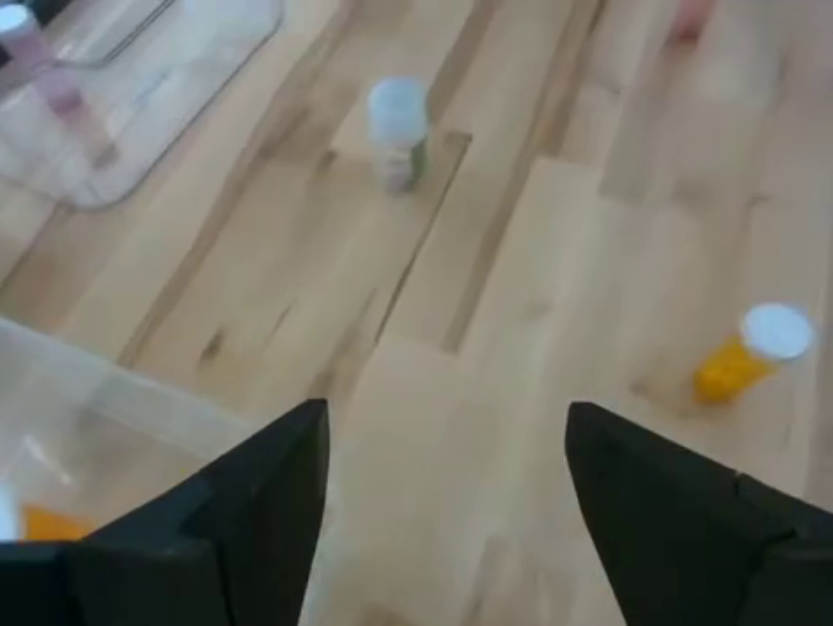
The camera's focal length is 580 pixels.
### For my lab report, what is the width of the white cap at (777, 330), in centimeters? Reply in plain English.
About 2.8 centimeters, judging by the image.

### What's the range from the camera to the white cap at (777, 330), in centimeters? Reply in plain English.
24.1 centimeters, roughly.

